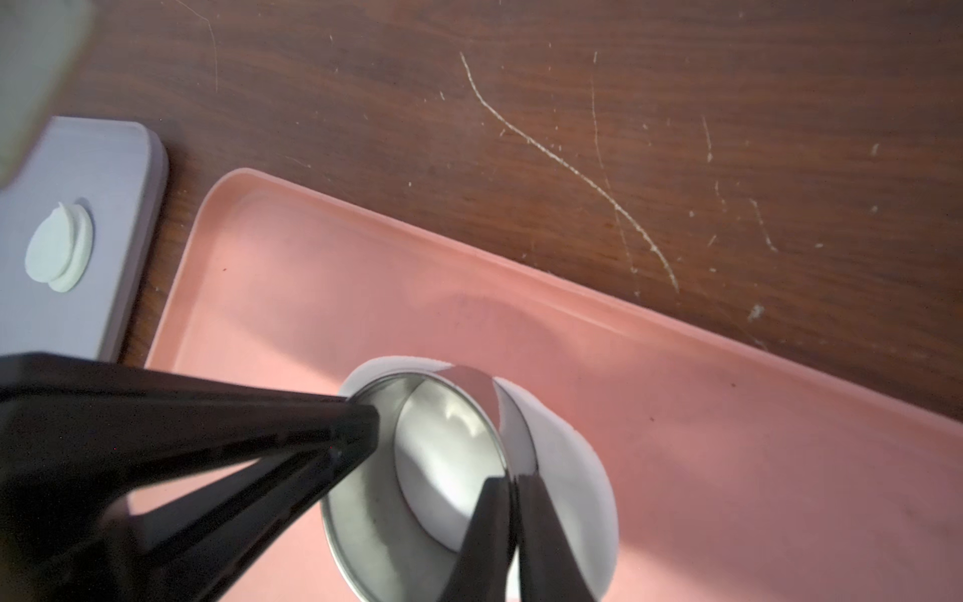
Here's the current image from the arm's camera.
### L/R offset to the lilac tray at (120, 171) from the tips?
0.276 meters left.

### What's the depth of the lilac tray at (120, 171) in this frame?
0.245 meters from the camera.

